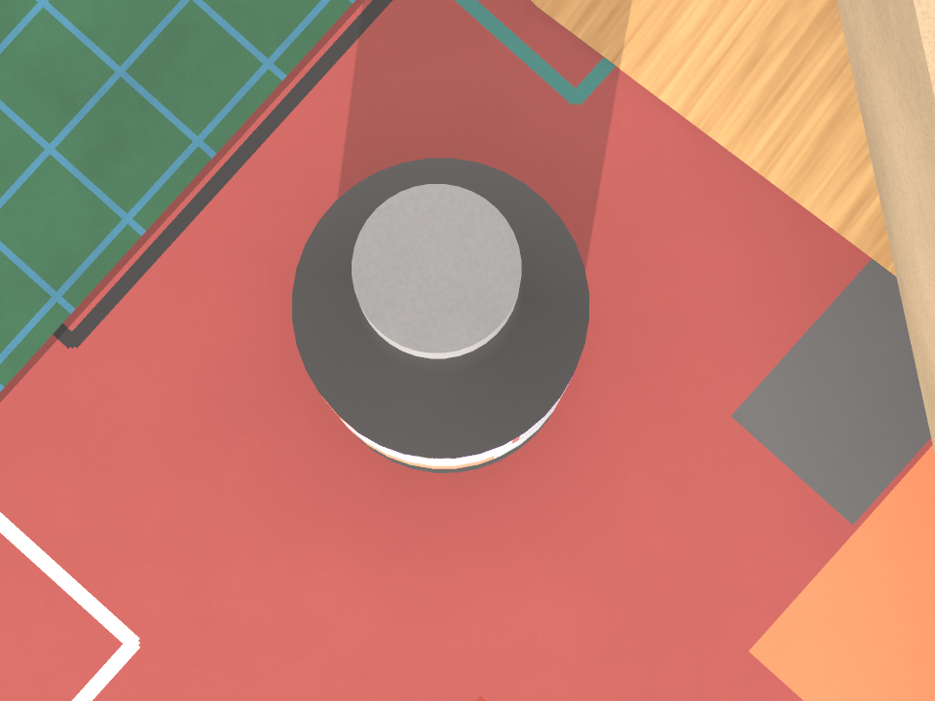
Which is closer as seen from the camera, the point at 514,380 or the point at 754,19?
the point at 514,380

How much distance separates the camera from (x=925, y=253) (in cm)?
82.8

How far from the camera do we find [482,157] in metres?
0.888

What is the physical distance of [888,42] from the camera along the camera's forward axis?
2.679 feet

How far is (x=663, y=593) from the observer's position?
882 millimetres

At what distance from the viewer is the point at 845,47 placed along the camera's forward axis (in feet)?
2.915

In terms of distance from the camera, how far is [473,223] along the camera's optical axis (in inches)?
25.79

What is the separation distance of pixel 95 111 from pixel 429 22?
34.84 inches

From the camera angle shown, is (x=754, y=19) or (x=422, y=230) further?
(x=754, y=19)

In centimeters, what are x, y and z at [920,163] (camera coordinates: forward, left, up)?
(80.6, -9.8, 4.1)

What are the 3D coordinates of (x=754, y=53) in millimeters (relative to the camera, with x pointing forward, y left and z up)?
(889, -69, 71)

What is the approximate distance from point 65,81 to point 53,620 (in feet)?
2.963

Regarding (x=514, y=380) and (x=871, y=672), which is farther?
(x=871, y=672)

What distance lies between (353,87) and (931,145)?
164mm

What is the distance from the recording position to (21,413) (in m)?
0.884

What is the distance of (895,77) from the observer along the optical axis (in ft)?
2.682
